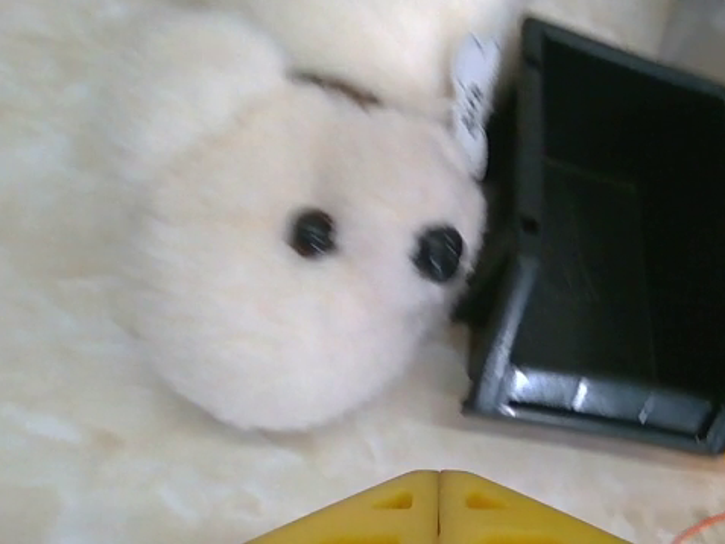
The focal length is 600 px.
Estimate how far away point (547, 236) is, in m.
0.32
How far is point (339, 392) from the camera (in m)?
0.19
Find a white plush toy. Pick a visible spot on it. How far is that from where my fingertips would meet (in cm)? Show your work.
Where the fingertips would meet: at (438, 502), depth ≈ 9.4 cm
White plush toy: at (309, 219), depth ≈ 16.8 cm
Forward = object depth − fingertip depth = 16.8 − 9.4 = 7.4 cm
Right of the fingertips ≈ -3.6 cm
Down from the fingertips ≈ -5.2 cm
Straight-line distance = √(forward² + right² + down²) = √(7.4² + (-3.6)² + (-5.2)²) = 9.7 cm
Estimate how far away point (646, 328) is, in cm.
31.0
